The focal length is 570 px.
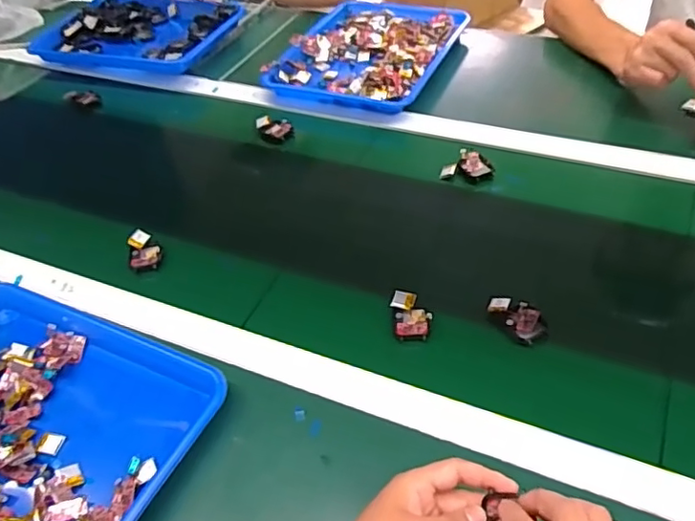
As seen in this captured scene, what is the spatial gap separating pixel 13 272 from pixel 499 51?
78.2cm

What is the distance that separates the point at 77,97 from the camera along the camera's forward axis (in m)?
0.93

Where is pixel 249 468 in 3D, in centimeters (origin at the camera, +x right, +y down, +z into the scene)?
(-8.4, 18.2, 47.7)

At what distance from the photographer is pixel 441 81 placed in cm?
93.1

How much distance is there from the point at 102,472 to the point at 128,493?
0.127ft

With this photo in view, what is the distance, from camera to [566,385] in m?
0.52

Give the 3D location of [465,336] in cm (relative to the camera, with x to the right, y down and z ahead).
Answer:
(11.5, 7.6, 55.3)

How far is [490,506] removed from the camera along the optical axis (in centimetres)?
38.8

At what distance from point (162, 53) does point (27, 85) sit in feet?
1.37

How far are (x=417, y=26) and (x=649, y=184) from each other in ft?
1.51

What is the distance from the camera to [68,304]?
2.066 feet

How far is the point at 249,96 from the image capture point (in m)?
0.90

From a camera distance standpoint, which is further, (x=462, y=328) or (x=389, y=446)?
(x=462, y=328)

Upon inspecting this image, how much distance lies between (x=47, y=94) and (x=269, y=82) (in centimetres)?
65.6

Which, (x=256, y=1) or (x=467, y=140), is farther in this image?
(x=256, y=1)

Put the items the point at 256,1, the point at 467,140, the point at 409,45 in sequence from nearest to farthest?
the point at 467,140 → the point at 409,45 → the point at 256,1

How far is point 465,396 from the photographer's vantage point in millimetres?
534

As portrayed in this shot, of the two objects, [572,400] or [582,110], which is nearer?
[572,400]

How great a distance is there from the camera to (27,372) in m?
0.54

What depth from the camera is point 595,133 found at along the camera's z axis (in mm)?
842

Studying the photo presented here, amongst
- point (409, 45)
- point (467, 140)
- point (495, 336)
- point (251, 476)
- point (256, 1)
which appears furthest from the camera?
point (256, 1)

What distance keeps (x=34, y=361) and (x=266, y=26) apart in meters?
0.77

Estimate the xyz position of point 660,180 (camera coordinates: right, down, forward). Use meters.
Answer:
(0.369, -0.091, 0.687)
